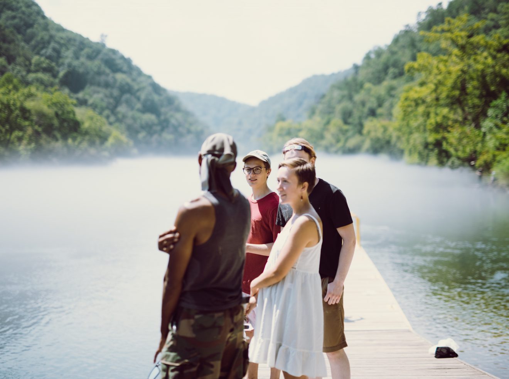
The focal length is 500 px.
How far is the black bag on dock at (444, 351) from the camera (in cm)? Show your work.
Edge pixels: (434, 355), (458, 354)
Actual size ~ 21.2 cm
Size in pixels = sqrt((458 - 434)**2 + (355 - 354)**2) = 24 px
Distance = focal length * actual size / size in pixels = 500 * 21.2 / 24 = 441.7 cm
